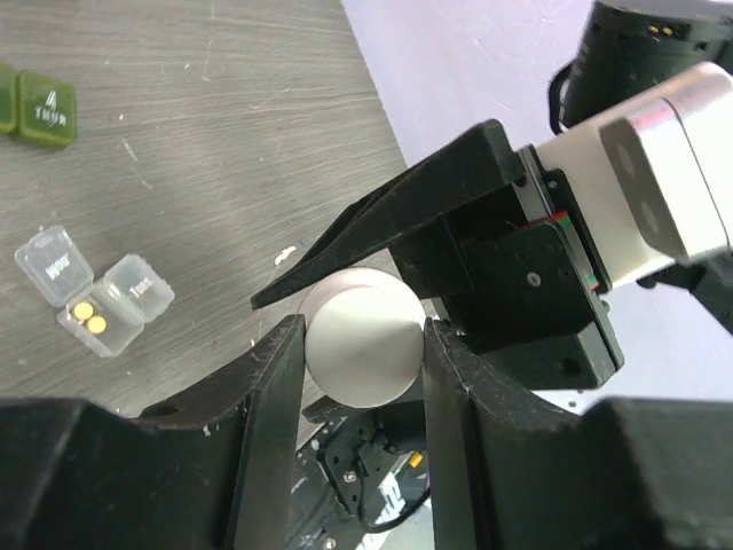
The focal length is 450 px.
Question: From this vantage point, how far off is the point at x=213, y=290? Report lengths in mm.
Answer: 346 millimetres

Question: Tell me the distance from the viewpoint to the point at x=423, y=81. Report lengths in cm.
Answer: 61.0 centimetres

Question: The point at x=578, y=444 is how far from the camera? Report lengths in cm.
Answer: 4.4 centimetres

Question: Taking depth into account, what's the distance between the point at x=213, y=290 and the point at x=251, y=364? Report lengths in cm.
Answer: 26.3 centimetres

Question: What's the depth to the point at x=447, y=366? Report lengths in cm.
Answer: 10.1 centimetres

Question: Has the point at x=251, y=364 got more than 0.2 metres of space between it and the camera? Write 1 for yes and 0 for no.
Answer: 0

